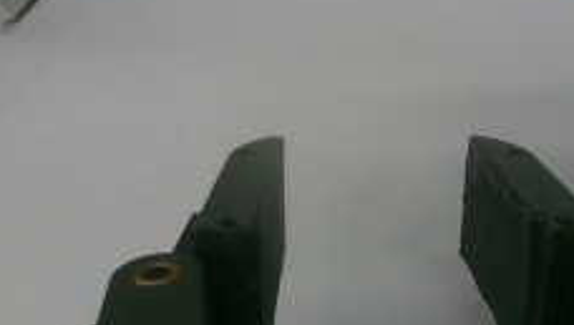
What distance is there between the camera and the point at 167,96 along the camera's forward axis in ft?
0.681

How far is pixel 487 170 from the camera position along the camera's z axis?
0.086 metres

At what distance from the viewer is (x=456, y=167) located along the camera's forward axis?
13.9cm

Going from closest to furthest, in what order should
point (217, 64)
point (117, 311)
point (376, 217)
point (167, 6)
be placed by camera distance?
1. point (117, 311)
2. point (376, 217)
3. point (217, 64)
4. point (167, 6)

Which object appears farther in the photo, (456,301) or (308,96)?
(308,96)

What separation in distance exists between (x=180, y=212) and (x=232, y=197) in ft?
0.303

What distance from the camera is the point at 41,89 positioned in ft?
0.817

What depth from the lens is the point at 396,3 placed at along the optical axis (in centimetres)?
18.5

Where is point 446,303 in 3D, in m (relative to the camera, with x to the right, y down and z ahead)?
(0.036, 0.032, 0.121)

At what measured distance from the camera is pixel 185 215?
0.170 meters

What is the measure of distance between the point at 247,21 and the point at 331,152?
8.0cm

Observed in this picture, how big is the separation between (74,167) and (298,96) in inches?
3.50

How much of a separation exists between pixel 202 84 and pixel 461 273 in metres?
0.120

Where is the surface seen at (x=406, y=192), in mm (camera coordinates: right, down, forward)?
(31, 8, 142)

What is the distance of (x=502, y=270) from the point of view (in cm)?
8.1

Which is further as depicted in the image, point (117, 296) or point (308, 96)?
point (308, 96)

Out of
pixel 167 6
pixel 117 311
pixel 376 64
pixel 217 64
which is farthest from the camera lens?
pixel 167 6

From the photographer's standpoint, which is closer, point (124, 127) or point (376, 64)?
point (376, 64)

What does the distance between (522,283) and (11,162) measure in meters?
0.208

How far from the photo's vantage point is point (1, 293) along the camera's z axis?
7.25 inches

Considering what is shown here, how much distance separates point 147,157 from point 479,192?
13.1 centimetres

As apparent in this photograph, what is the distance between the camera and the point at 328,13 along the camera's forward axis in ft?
0.645

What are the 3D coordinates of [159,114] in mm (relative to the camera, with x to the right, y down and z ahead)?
(-46, -18, 204)
